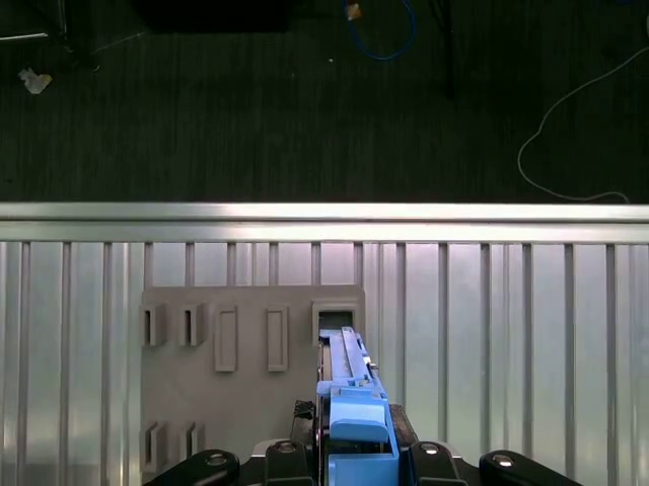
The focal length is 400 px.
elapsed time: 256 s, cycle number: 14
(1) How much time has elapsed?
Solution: The elapsed time is 256 s.
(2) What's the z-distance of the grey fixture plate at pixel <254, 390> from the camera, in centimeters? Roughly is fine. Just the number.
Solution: 36
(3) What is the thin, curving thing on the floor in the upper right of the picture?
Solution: It looks like a thin, pale cable or cord.
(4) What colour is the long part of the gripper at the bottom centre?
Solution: Light blue
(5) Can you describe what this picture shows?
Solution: A robot's gripper reaches over a plate with raised rectangular holders on a ribbed metal table, with a dark floor and some cables beyond it.
